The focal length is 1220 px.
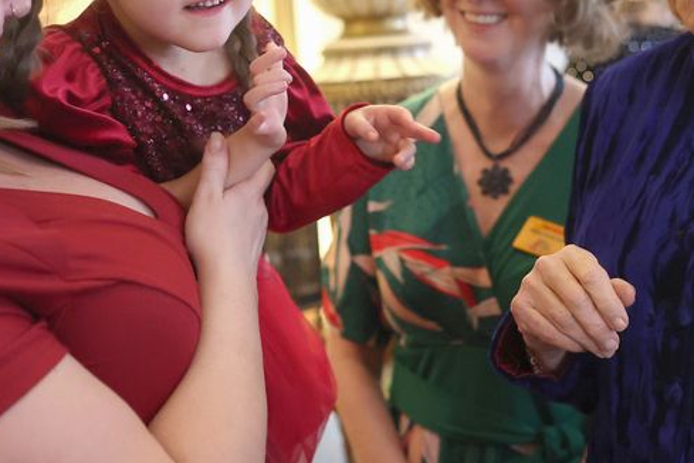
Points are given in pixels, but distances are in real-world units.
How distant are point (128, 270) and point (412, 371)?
105cm

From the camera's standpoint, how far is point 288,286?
276 cm

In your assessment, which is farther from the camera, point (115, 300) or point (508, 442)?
point (508, 442)

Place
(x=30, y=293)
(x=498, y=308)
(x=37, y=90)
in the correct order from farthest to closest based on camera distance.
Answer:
(x=498, y=308) → (x=37, y=90) → (x=30, y=293)

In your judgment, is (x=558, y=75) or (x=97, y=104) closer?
(x=97, y=104)

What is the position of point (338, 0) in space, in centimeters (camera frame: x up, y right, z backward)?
(48, -2, -250)

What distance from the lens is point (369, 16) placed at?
2512mm

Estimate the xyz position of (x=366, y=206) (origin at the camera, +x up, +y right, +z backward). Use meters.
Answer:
(0.04, 0.03, -2.05)

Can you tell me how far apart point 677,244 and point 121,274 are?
683 millimetres

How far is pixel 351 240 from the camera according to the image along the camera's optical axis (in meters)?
2.08

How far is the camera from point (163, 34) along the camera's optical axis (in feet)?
4.58

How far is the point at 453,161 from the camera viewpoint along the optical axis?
201 cm

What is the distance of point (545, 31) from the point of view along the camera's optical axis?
2.06 meters

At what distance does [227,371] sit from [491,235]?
36.9 inches

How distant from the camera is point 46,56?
1394 millimetres

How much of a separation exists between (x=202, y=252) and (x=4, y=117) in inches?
12.0

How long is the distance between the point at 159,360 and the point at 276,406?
243mm

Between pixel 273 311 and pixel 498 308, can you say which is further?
pixel 498 308

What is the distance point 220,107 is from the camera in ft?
4.83

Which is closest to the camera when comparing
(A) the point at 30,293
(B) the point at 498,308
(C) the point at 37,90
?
(A) the point at 30,293

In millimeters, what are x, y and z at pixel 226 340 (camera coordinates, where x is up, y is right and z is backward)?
(-95, -107, -1085)

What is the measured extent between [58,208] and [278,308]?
1.20 feet

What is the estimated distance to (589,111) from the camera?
1643 millimetres
